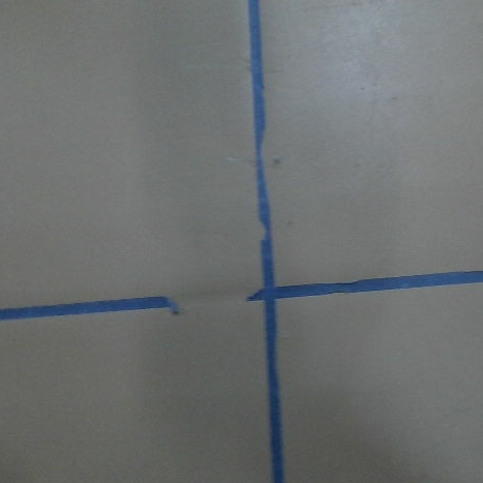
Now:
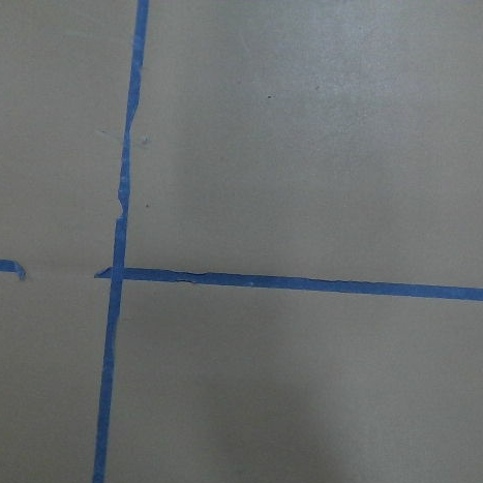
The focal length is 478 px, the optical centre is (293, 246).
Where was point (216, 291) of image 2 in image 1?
[371, 298]
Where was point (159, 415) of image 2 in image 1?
[333, 429]
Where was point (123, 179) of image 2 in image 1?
[261, 200]
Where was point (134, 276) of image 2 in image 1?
[287, 294]
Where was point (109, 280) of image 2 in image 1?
[262, 302]
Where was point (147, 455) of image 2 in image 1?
[327, 471]
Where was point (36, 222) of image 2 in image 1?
[182, 254]
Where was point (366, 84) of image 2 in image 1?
out of view
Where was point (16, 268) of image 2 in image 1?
[168, 303]
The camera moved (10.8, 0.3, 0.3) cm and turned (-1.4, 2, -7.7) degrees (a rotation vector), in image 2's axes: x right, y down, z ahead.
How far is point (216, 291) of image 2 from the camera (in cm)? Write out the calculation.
Match in image 1: (371, 298)
Lens distortion: small
With the camera's turn undone = (371, 298) rotated by (1.4, -2, 7.7) degrees = (347, 295)
Shift in x = 347 - 216 = 131 px
Pixels from centre = 347 - 293 = 54 px
Depth = (focal length · move right - pixels from centre · move ahead) / shift = (478 · 10.8 - 54 · 0.3) / 131 = (5162.4 - 16.2) / 131 = 5146.2 / 131 = 39.3 cm
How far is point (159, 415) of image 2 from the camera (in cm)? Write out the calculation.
Match in image 1: (333, 429)
Lens distortion: small
With the camera's turn undone = (333, 429) rotated by (1.4, -2, 7.7) degrees = (292, 418)
Shift in x = 292 - 159 = 133 px
Pixels from centre = 292 - 293 = -1 px
Depth = (focal length · move right - pixels from centre · move ahead) / shift = (478 · 10.8 - (-1) · 0.3) / 133 = (5162.4 - (-0.3)) / 133 = 5162.7 / 133 = 38.8 cm
